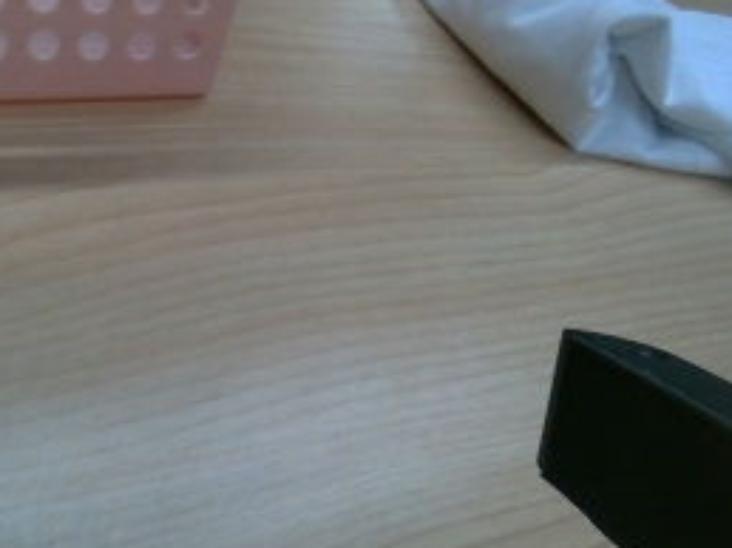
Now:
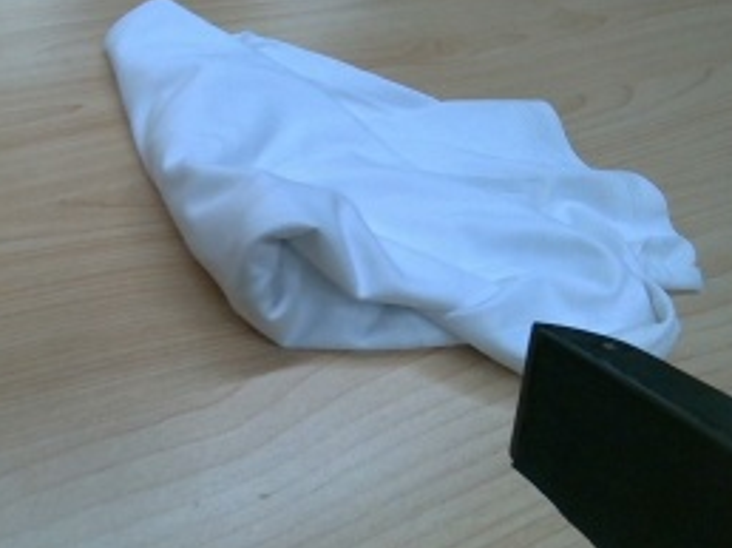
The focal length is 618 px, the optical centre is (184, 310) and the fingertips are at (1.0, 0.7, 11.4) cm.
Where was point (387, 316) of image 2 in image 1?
[666, 138]
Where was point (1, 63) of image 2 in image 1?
out of view
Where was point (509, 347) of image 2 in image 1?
out of view
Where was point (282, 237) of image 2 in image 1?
[619, 32]
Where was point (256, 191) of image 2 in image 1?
out of view
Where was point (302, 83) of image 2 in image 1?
out of view
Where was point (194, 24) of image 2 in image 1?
out of view
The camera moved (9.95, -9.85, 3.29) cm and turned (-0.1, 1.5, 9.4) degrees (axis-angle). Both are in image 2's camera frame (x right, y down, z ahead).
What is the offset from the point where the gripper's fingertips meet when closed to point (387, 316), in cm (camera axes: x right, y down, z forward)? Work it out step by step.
In image 1: (666, 138)
Lens distortion: small
With the camera's turn undone = (666, 138) rotated by (0.1, -1.5, -9.4) degrees = (607, 66)
Shift in y = 66 − 316 = -250 px
Pixels from centre = 66 − 310 = -244 px
Depth = (focal length × move down − pixels from centre × move ahead) / shift = (618 × (-9.85) − (-244) × 3.29) / (-250) = (-6087.3 − (-802.76)) / (-250) = -5284.54 / (-250) = 21.1 cm
Right of the camera = (x − centre x) × depth / focal length = (387 − 184) × 21.1 / 618 = 6.9 cm
Down from the camera = (y − centre y) × depth / focal length = (316 − 310) × 21.1 / 618 = 0.2 cm
From the fingertips = (right, down, depth) − fingertips = (6.9, 0.2, 21.1) − (1.0, 0.7, 11.4) = (5.9, -0.5, 9.7) cm
If I closed now, would that point be between the fingertips? no
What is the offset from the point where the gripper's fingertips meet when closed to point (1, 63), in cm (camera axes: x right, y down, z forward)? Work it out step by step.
In image 1: out of view, so can't triangulate
Depth ≈ 29.0 cm
Right of the camera = (x − centre x) × depth / focal length = (1 − 184) × 29.0 / 618 = -8.6 cm
Down from the camera = (y − centre y) × depth / focal length = (63 − 310) × 29.0 / 618 = -11.6 cm
From the fingertips = (right, down, depth) − fingertips = (-8.6, -11.6, 29.0) − (1.0, 0.7, 11.4) = (-9.6, -12.3, 17.6) cm
If I closed now, would that point be between the fingertips? no
